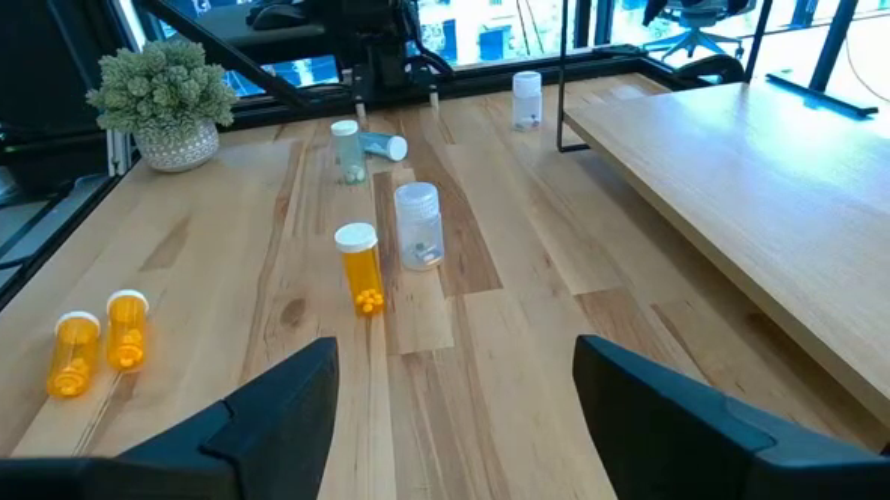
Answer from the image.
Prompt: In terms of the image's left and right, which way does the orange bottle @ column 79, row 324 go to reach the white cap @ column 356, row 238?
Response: right

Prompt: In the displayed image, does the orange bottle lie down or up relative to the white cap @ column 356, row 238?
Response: down

